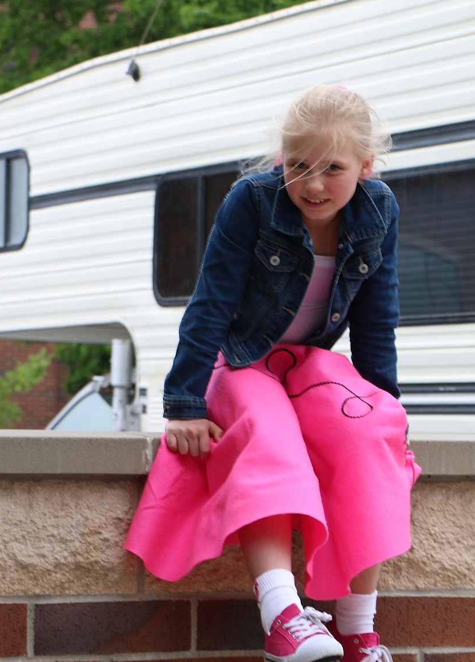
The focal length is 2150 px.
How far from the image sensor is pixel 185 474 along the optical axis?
4.92 meters

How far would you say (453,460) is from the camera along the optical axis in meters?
5.21

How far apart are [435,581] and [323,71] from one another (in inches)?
277

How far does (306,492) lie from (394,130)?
23.1 ft

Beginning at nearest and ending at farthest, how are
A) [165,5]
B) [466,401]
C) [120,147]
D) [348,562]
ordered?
[348,562] → [466,401] → [120,147] → [165,5]

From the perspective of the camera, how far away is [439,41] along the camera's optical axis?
36.2ft

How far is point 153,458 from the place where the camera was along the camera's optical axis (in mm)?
5007

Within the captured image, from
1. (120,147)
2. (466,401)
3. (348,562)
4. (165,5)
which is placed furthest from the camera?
(165,5)

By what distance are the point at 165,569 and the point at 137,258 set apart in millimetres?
9354

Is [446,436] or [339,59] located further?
[339,59]

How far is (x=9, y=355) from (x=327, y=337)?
3488 cm

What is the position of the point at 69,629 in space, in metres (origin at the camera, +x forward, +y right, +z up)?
(4.90, -0.39, -0.68)

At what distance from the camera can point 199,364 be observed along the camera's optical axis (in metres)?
4.96

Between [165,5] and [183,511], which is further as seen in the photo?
[165,5]

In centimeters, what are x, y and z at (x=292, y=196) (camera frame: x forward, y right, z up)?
(499, 13, 31)

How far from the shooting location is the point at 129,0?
990 inches

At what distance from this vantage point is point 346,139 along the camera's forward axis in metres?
4.81

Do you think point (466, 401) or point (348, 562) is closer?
point (348, 562)

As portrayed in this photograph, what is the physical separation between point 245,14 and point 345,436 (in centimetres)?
1913

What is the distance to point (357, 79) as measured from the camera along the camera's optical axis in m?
11.7

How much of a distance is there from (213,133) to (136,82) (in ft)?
3.81

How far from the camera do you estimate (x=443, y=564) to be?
5274 millimetres

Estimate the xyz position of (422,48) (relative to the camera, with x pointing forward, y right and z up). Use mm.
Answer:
(11181, 960, 1463)
